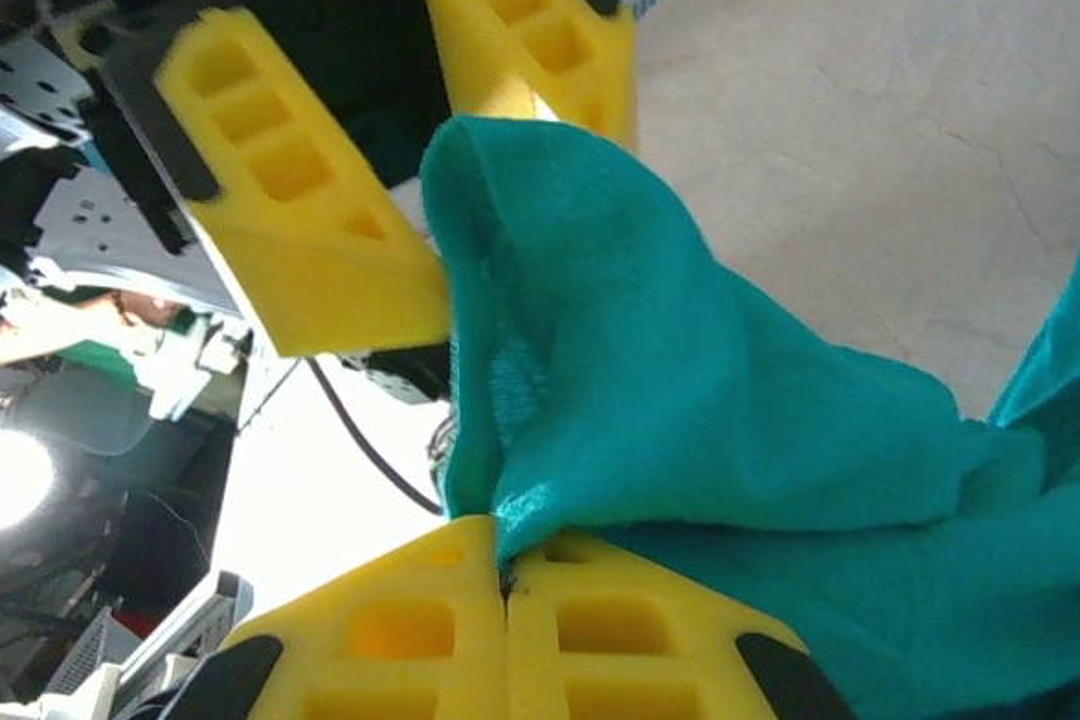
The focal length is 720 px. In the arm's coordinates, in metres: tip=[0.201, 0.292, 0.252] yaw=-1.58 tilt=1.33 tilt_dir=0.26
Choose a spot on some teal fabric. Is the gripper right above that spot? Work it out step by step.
Teal fabric: pixel (647, 403)
Spot straight below the gripper: below the picture
Offset right in the picture ≈ 0.026 m
Offset up in the picture ≈ 0.010 m
Picture right, in the arm's axes = (cos(yaw), sin(yaw)) = (cos(-1.58), sin(-1.58)) = (-0.009, -1.000)
Picture up, in the arm's axes = (-sin(yaw), cos(yaw)) = (1.000, -0.009)
Move = offset right · picture right + offset up · picture up = 0.026 · (-0.009, -1.000) + 0.010 · (1.000, -0.009) = (0.010, -0.026) m
Goal = tip + move = (0.201, 0.292) + (0.010, -0.026) = (0.211, 0.266) m
Length of the move = √(0.010² + (-0.026)²) = 0.028 m
Lined up (within 0.02 m)? 0.028 ≥ 0.02, so no
